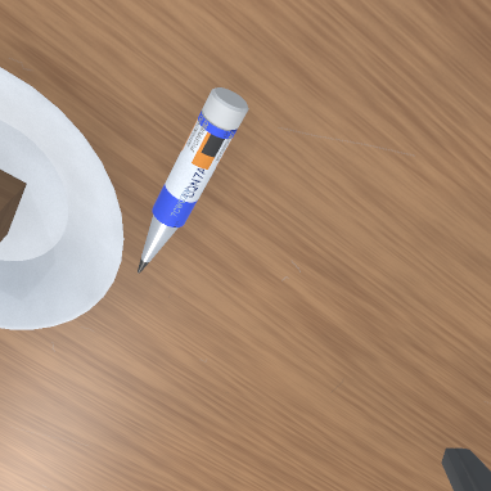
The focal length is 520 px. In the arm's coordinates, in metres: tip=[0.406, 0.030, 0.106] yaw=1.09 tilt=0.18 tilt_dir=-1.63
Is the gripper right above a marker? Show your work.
Marker: pixel (194, 167)
Spot straight below the gripper: (262, 196)
Error right in the image ~ -0.026 m
Error up in the image ~ 0.020 m
Image right, in the arm's axes = (cos(yaw), sin(yaw)) = (cos(1.09), sin(1.09)) = (0.462, 0.887)
Image up, in the arm's axes = (-sin(yaw), cos(yaw)) = (-0.887, 0.462)
Move = error right * image right + error up * image up = -0.026 * (0.462, 0.887) + 0.020 * (-0.887, 0.462) = (-0.030, -0.014) m
Target = tip + move = (0.406, 0.030) + (-0.030, -0.014) = (0.376, 0.016) m
Length of the move = sqrt((-0.030)**2 + (-0.014)**2) = 0.033 m
Lined up (within 0.02 m)? 0.033 >= 0.02, so no
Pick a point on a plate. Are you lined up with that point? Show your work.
Plate: pixel (1, 126)
Spot straight below the gripper: (262, 196)
Error right in the image ~ -0.113 m
Error up in the image ~ 0.027 m
Image right, in the arm's axes = (cos(yaw), sin(yaw)) = (cos(1.09), sin(1.09)) = (0.462, 0.887)
Image up, in the arm's axes = (-sin(yaw), cos(yaw)) = (-0.887, 0.462)
Move = error right * image right + error up * image up = -0.113 * (0.462, 0.887) + 0.027 * (-0.887, 0.462) = (-0.076, -0.088) m
Target = tip + move = (0.406, 0.030) + (-0.076, -0.088) = (0.330, -0.058) m
Length of the move = sqrt((-0.076)**2 + (-0.088)**2) = 0.116 m
Lined up (within 0.02 m)? 0.116 >= 0.02, so no
